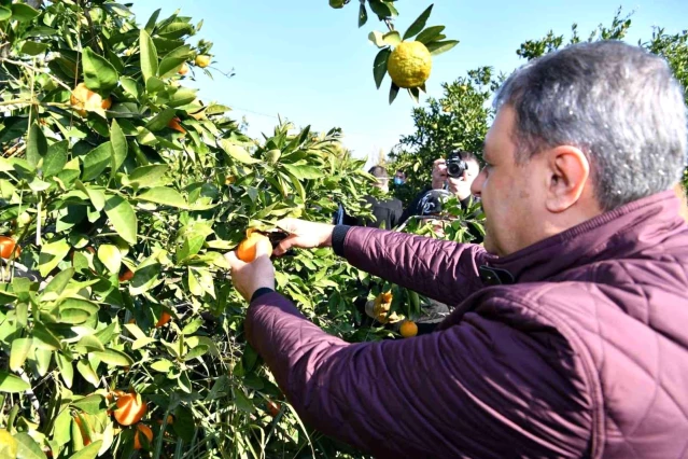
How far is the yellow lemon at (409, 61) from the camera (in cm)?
126.5
